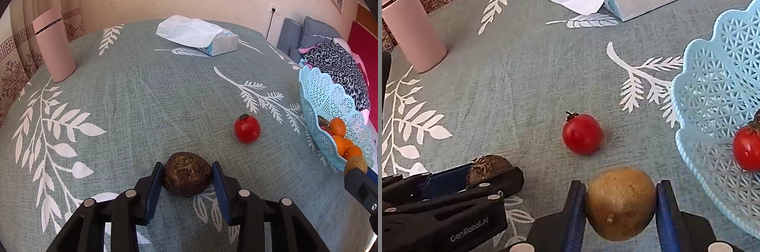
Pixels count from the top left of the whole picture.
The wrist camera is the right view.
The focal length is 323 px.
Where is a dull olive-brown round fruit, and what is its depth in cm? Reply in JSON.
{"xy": [620, 203], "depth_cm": 10.7}
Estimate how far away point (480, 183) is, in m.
0.190
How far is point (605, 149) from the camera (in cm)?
24.0
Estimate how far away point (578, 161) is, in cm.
23.9
